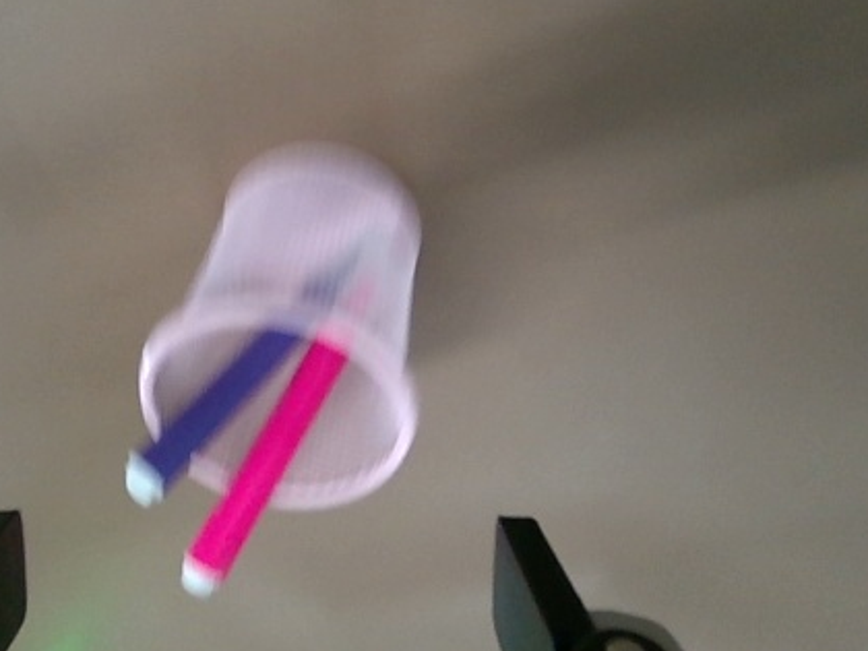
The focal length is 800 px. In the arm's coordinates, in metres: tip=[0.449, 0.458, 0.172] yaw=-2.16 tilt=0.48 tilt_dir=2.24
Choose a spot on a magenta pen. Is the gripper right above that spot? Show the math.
Magenta pen: at (271, 457)
Where the gripper would land: (359, 155)
Offset right in the image ≈ -0.020 m
Offset up in the image ≈ -0.076 m
Image right, in the arm's axes = (cos(yaw), sin(yaw)) = (cos(-2.16), sin(-2.16)) = (-0.556, -0.831)
Image up, in the arm's axes = (-sin(yaw), cos(yaw)) = (0.831, -0.556)
Move = offset right * image right + offset up * image up = -0.020 * (-0.556, -0.831) + (-0.076) * (0.831, -0.556) = (-0.052, 0.059) m
Target = tip + move = (0.449, 0.458) + (-0.052, 0.059) = (0.397, 0.517) m
Distance to move = sqrt((-0.052)^2 + 0.059^2) = 0.079 m
Lined up (within 0.02 m)? 0.079 >= 0.02, so no
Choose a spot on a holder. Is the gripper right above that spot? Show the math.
Holder: at (321, 226)
Where the gripper would land: (359, 155)
Offset right in the image ≈ -0.011 m
Offset up in the image ≈ -0.016 m
Image right, in the arm's axes = (cos(yaw), sin(yaw)) = (cos(-2.16), sin(-2.16)) = (-0.556, -0.831)
Image up, in the arm's axes = (-sin(yaw), cos(yaw)) = (0.831, -0.556)
Move = offset right * image right + offset up * image up = -0.011 * (-0.556, -0.831) + (-0.016) * (0.831, -0.556) = (-0.007, 0.018) m
Target = tip + move = (0.449, 0.458) + (-0.007, 0.018) = (0.442, 0.476) m
Distance to move = sqrt((-0.007)^2 + 0.018^2) = 0.019 m
Lined up (within 0.02 m)? 0.019 < 0.02, so yes
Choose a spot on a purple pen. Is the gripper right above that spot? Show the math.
Purple pen: at (218, 410)
Where the gripper would land: (359, 155)
Offset right in the image ≈ -0.038 m
Offset up in the image ≈ -0.058 m
Image right, in the arm's axes = (cos(yaw), sin(yaw)) = (cos(-2.16), sin(-2.16)) = (-0.556, -0.831)
Image up, in the arm's axes = (-sin(yaw), cos(yaw)) = (0.831, -0.556)
Move = offset right * image right + offset up * image up = -0.038 * (-0.556, -0.831) + (-0.058) * (0.831, -0.556) = (-0.027, 0.064) m
Target = tip + move = (0.449, 0.458) + (-0.027, 0.064) = (0.422, 0.522) m
Distance to move = sqrt((-0.027)^2 + 0.064^2) = 0.069 m
Lined up (within 0.02 m)? 0.069 >= 0.02, so no
